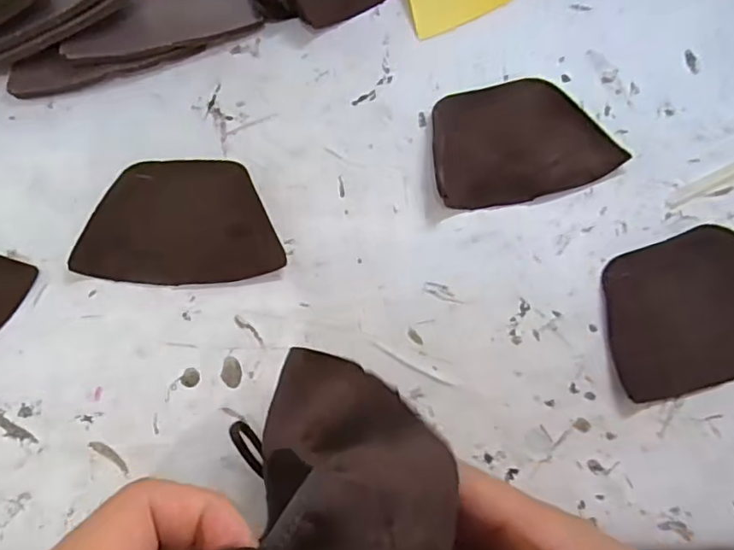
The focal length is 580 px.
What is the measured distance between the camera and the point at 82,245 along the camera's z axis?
0.29m

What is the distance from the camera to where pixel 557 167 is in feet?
1.10

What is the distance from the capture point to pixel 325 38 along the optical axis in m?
0.36

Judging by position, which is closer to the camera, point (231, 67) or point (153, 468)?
point (153, 468)

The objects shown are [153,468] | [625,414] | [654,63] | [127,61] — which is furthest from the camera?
[654,63]

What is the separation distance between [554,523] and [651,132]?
0.24m

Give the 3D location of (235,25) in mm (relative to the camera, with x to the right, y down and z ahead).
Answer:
(-83, -155, 356)

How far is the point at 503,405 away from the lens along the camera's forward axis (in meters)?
0.29

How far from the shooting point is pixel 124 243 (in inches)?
11.72

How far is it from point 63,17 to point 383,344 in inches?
10.12

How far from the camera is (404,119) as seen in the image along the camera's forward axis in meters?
0.35

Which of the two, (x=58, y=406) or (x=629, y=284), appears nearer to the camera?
(x=58, y=406)

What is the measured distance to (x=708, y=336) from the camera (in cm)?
31.1

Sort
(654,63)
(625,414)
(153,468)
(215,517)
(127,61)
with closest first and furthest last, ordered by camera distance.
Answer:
(215,517)
(153,468)
(625,414)
(127,61)
(654,63)

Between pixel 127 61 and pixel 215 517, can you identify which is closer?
pixel 215 517

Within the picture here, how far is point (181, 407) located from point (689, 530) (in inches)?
9.29

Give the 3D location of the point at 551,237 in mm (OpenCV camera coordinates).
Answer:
(95, -19, 327)

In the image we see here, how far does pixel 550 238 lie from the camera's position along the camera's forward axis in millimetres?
327

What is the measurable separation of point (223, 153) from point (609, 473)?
255mm

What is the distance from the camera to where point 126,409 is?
10.76 inches

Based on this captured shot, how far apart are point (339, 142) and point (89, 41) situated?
0.532 feet

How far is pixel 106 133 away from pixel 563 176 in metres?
0.26

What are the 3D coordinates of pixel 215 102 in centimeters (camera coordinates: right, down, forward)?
(-9.1, -10.2, 33.9)
